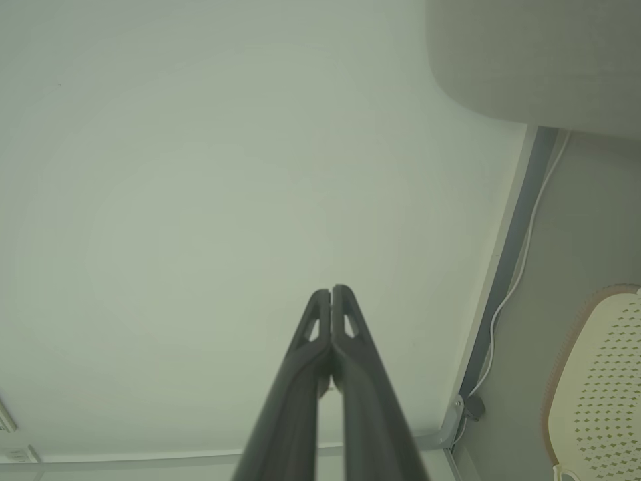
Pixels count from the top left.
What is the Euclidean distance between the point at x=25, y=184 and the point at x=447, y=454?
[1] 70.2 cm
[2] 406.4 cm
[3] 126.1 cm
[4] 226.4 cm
3
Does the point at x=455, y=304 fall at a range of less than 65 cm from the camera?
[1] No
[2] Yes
1
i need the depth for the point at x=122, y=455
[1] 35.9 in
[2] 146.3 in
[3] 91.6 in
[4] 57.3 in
1
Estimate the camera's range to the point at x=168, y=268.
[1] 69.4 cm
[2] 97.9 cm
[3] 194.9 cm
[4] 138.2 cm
1
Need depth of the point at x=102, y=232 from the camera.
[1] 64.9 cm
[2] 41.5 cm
1
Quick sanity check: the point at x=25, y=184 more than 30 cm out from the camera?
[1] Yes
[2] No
1
